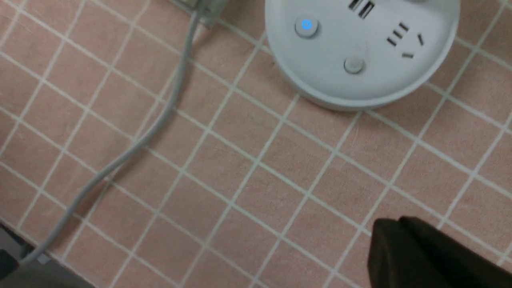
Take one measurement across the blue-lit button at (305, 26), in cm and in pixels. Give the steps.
True size ~ 1.6 cm
Edge pixels: (295, 26), (318, 26)
Size in pixels = 318 - 295 = 23 px
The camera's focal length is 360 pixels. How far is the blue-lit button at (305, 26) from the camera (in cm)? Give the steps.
Distance from the camera = focal length * true size / size in pixels = 360 * 1.6 / 23 = 25.0 cm
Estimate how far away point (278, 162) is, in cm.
28.5
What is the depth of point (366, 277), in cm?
27.8
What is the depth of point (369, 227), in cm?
27.9
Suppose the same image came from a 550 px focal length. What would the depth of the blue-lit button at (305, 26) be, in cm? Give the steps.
Distance from the camera = focal length * true size / size in pixels = 550 * 1.6 / 23 = 38.3 cm
